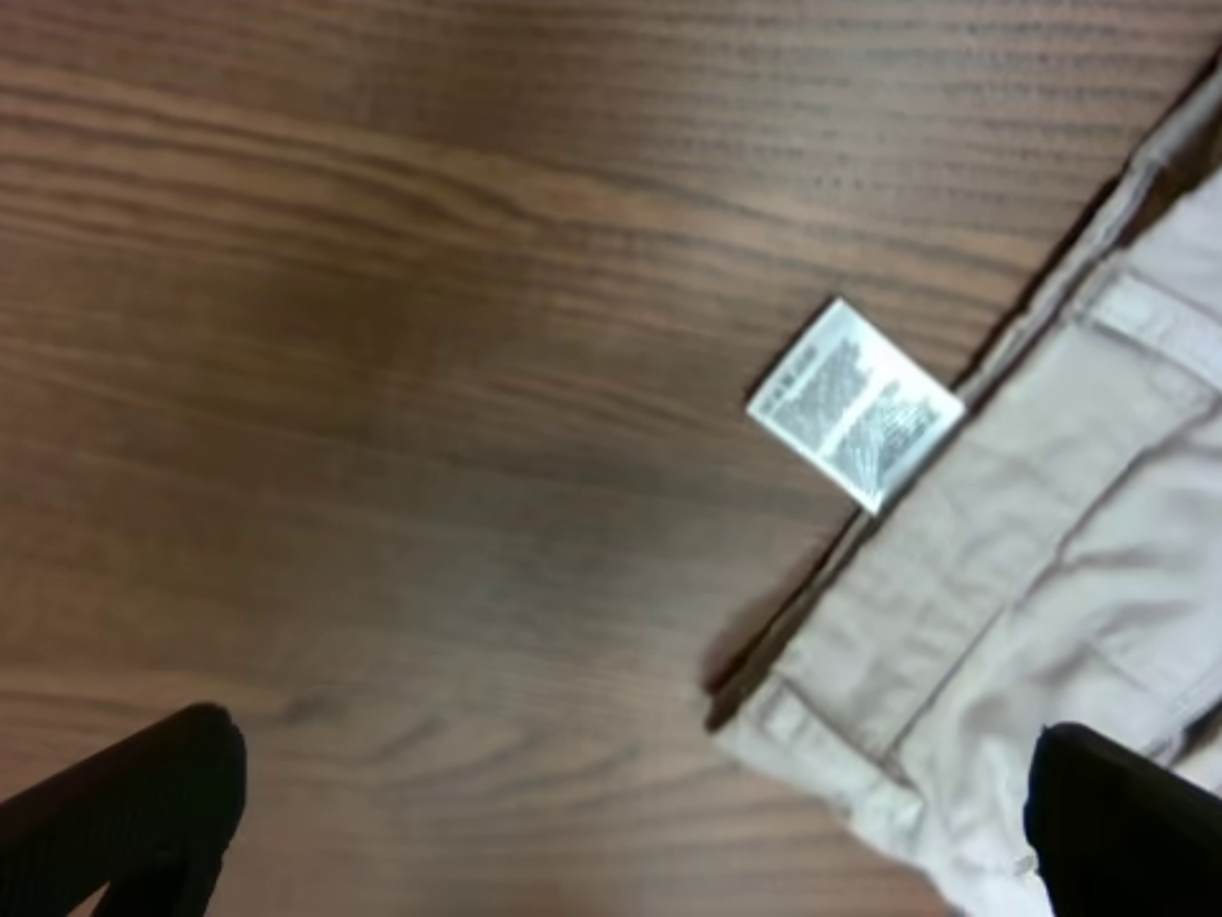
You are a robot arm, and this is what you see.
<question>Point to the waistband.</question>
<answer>x=905, y=607</answer>
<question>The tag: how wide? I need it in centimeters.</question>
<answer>5 cm</answer>
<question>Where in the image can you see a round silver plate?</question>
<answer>Round silver plate not found</answer>
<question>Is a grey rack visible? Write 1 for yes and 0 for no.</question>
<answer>0</answer>
